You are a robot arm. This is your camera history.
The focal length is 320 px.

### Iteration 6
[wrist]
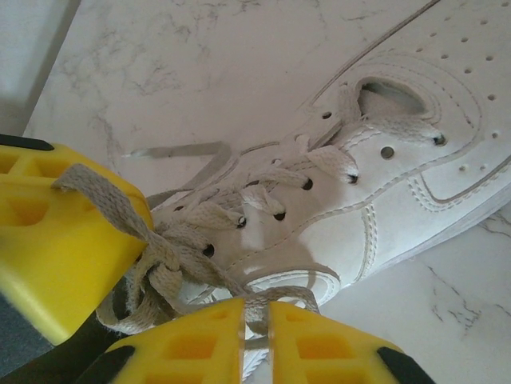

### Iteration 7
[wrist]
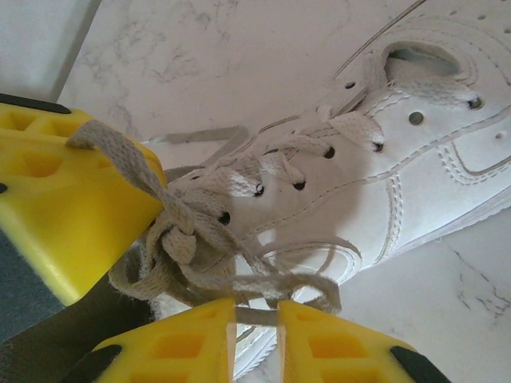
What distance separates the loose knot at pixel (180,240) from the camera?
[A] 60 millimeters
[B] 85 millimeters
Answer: [B]
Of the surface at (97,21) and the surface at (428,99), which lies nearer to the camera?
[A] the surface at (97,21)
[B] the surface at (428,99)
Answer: [B]
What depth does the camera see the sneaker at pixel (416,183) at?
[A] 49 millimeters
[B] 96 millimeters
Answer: [B]
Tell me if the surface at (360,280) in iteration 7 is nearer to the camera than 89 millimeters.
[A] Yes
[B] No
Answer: [B]
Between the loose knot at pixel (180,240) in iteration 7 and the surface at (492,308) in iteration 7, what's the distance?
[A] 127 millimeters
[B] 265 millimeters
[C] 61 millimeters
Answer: [A]
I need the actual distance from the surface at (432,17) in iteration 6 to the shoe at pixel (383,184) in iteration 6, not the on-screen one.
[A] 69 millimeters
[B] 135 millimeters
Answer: [A]
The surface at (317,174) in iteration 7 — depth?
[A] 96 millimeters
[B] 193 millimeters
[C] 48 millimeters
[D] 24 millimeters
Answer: [A]
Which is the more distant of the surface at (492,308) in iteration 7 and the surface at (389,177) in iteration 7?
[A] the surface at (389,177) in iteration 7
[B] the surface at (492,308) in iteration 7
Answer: [B]
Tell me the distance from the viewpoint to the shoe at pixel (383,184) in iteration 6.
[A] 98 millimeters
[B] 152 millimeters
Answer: [A]
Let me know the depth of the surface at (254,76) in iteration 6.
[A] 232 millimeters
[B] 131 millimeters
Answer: [A]
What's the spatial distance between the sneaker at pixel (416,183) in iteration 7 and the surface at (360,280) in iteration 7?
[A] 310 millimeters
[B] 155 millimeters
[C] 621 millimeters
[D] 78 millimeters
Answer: [D]
